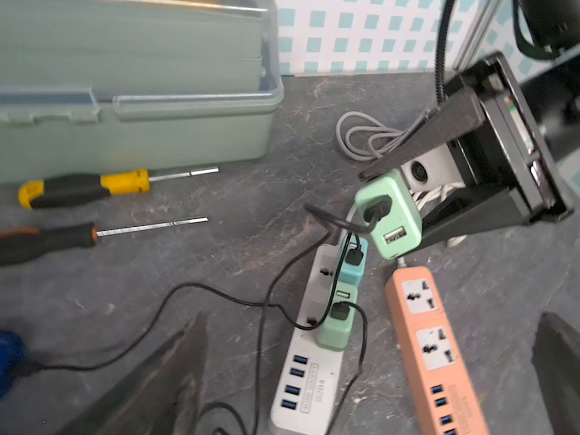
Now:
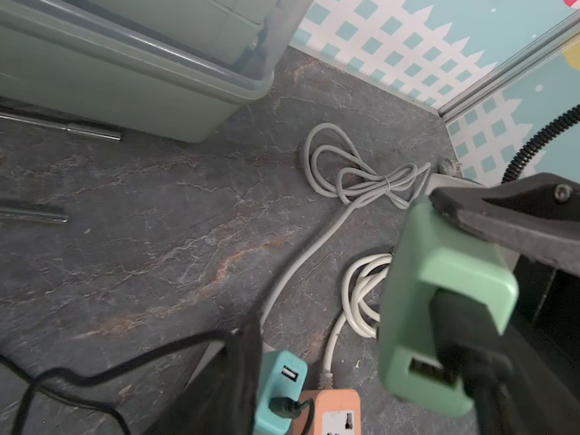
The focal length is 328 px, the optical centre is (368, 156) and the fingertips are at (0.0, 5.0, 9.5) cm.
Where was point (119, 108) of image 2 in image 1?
[210, 148]
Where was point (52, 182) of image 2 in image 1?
[194, 204]
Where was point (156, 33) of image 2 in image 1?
[211, 91]
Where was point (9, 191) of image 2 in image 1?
[177, 214]
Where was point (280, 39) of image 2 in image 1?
[274, 59]
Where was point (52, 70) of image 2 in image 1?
[171, 138]
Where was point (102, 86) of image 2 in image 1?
[196, 136]
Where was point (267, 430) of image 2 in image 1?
[349, 274]
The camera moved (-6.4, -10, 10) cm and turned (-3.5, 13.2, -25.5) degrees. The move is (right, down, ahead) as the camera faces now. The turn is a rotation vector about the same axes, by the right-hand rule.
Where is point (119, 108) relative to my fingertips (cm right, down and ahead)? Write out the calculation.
In image 1: (210, 148)
Lens distortion: small
With the camera's turn undone = (210, 148) rotated by (3.5, -13.2, 25.5) degrees = (132, 29)
Parallax in y = 29 - 108 = -79 px
Pixels from centre = 29 - 156 = -127 px
Depth = (focal length * move down - pixels from centre * move ahead) / parallax = (328 * (-10) - (-127) * 10) / (-79) = (-3280 - (-1270)) / (-79) = -2010 / (-79) = 25.4 cm
Right of the camera ≈ -19.4 cm
Down from the camera ≈ -3.5 cm
From the fingertips = (right, down, depth) - fingertips = (-19.4, -3.5, 25.4) - (0.0, 5.0, 9.5) = (-19.4, -8.5, 15.9) cm
If I closed now, would that point be between the fingertips? no
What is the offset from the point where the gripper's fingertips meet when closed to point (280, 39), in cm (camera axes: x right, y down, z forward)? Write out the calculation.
In image 1: (274, 59)
Lens distortion: small
With the camera's turn undone = (274, 59) rotated by (3.5, -13.2, 25.5) degrees = (248, -24)
Parallax in y = -24 - 39 = -63 px
Pixels from centre = -24 - 156 = -180 px
Depth = (focal length * move down - pixels from centre * move ahead) / parallax = (328 * (-10) - (-180) * 10) / (-63) = (-3280 - (-1800)) / (-63) = -1480 / (-63) = 23.5 cm
Right of the camera ≈ -6.3 cm
Down from the camera ≈ -7.9 cm
From the fingertips = (right, down, depth) - fingertips = (-6.3, -7.9, 23.5) - (0.0, 5.0, 9.5) = (-6.3, -12.9, 14.0) cm
If I closed now, would that point be between the fingertips? no
